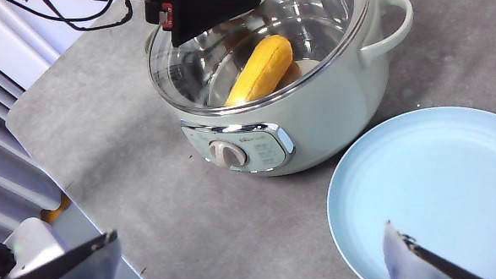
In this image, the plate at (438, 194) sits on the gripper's right.
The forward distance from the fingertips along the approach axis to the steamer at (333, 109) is 23.2cm.
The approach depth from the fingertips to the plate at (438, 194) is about 20.8cm.
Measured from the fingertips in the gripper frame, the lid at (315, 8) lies 7.0cm to the right, 8.3cm up and 35.6cm forward.
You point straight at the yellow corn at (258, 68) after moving 0.5cm to the right and 2.1cm up.
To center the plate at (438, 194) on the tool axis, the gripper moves 17.1cm to the right and 8.1cm down.
